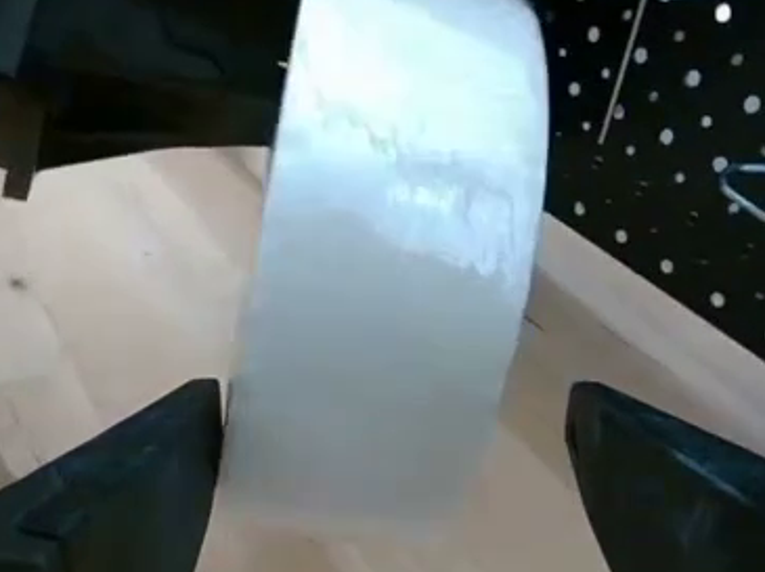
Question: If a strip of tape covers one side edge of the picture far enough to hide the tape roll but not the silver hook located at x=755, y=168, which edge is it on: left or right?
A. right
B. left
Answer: B

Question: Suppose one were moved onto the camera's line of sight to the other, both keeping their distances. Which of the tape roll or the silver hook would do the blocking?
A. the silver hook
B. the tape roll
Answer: B

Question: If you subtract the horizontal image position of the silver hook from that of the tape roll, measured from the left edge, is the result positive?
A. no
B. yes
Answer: A

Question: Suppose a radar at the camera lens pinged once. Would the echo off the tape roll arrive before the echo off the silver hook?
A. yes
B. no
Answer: A

